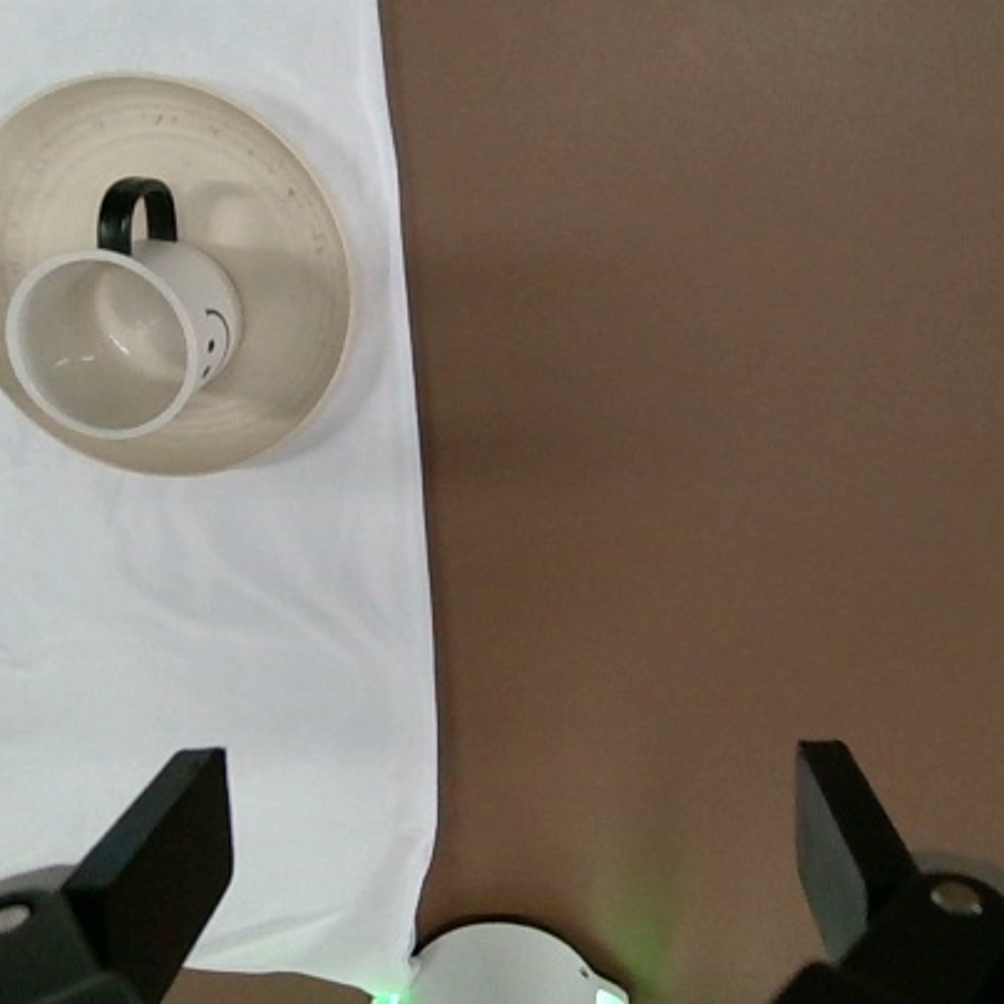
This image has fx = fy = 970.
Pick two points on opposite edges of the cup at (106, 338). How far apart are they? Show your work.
Real span ≈ 11.5 cm
Edge pixels: (39, 406), (197, 248)
Span in the image = √((197 - 39)² + (406 - 248)²) = 223 px
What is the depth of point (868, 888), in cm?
11.3
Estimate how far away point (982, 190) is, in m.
0.54
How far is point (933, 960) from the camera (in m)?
0.09
